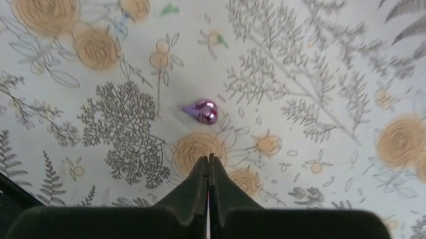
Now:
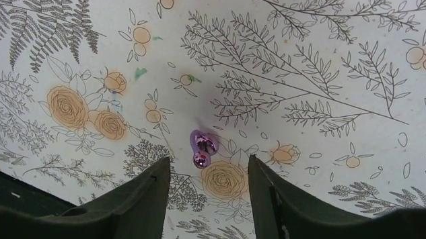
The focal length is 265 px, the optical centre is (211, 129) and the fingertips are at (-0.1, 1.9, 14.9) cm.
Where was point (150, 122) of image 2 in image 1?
[151, 65]
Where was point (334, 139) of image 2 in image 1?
[311, 143]
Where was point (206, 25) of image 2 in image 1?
[257, 0]
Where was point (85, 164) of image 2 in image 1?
[22, 85]
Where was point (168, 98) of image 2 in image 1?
[186, 48]
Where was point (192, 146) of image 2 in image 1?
[185, 109]
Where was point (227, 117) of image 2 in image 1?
[235, 90]
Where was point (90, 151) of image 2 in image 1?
[44, 71]
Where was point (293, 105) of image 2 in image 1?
[294, 100]
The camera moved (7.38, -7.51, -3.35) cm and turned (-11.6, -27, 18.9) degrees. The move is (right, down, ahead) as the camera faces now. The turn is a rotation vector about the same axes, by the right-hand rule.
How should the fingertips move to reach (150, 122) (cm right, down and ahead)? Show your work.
Same point in image 1: (151, 65)
Lens distortion: small
Without the rotation = (151, 65) rotated by (11.6, 27, -18.9) degrees = (248, 9)
Shift in y = 9 − 122 = -113 px
Pixels from centre = 9 − 129 = -120 px
Depth = (focal length × move down − pixels from centre × move ahead) / shift = (265 × (-7.51) − (-120) × (-3.35)) / (-113) = (-1990.15 − 402) / (-113) = -2392.15 / (-113) = 21.2 cm
Right of the camera = (x − centre x) × depth / focal length = (150 − 211) × 21.2 / 265 = -4.9 cm
Down from the camera = (y − centre y) × depth / focal length = (122 − 129) × 21.2 / 265 = -0.6 cm
Offset = (right, down, depth) − fingertips = (-4.9, -0.6, 21.2) − (-0.1, 1.9, 14.9) = (-4.8, -2.5, 6.3) cm
Would the fingertips close on that exact spot? no
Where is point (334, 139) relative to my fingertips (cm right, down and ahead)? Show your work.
Same point in image 1: (311, 143)
Lens distortion: small
Without the rotation = (311, 143) rotated by (11.6, 27, -18.9) degrees = (494, 9)
Shift in x = 494 − 334 = 160 px
Pixels from centre = 494 − 211 = 283 px
Depth = (focal length × move right − pixels from centre × move ahead) / shift = (265 × 7.38 − 283 × (-3.35)) / 160 = (1955.7 − (-948.05)) / 160 = 2903.75 / 160 = 18.1 cm
Right of the camera = (x − centre x) × depth / focal length = (334 − 211) × 18.1 / 265 = 8.4 cm
Down from the camera = (y − centre y) × depth / focal length = (139 − 129) × 18.1 / 265 = 0.7 cm
Offset = (right, down, depth) − fingertips = (8.4, 0.7, 18.1) − (-0.1, 1.9, 14.9) = (8.5, -1.2, 3.2) cm
Would the fingertips close on that exact spot? no
